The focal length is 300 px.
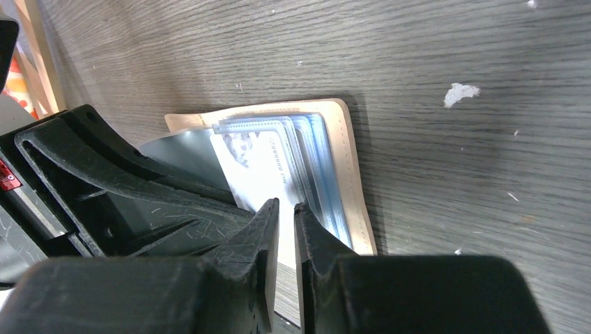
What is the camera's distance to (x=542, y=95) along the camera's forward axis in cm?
7.9

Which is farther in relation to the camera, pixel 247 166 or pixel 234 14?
pixel 247 166

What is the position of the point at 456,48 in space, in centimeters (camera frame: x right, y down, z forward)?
(4.8, -3.6, 8.8)

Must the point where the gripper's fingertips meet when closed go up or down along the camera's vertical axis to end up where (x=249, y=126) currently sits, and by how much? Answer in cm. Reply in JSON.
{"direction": "up", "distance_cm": 4.0}

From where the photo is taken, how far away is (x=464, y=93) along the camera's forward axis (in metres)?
0.091

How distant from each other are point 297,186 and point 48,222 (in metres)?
0.116

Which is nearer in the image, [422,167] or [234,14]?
[422,167]

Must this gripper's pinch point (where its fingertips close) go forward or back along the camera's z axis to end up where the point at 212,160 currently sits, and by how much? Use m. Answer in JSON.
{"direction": "forward", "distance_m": 0.031}

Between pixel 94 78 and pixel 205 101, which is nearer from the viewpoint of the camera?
pixel 205 101

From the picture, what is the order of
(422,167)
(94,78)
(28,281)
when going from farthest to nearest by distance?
1. (94,78)
2. (422,167)
3. (28,281)

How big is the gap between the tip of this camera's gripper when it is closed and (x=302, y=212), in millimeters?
28

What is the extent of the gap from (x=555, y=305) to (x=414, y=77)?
91 mm

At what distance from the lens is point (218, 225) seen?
6.99 inches

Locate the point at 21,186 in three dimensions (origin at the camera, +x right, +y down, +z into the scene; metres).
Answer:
(-0.117, 0.007, 0.129)

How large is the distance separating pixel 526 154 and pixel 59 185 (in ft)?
0.603

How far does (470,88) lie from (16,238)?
0.624 ft

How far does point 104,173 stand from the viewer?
146mm

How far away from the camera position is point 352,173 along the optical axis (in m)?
0.126

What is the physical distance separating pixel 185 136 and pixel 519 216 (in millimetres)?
167

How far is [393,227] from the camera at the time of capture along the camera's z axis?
13.3 centimetres

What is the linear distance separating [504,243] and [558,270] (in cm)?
1.6

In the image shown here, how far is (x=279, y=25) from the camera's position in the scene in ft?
0.409

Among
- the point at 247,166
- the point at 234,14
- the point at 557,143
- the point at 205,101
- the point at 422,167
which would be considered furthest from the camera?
the point at 205,101

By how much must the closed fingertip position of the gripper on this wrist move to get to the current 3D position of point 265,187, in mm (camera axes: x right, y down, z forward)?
(-11, -9, 13)

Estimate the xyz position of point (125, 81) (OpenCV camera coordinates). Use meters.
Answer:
(-0.138, -0.075, 0.249)

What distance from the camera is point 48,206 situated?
0.439ft

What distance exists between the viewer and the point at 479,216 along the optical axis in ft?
0.345
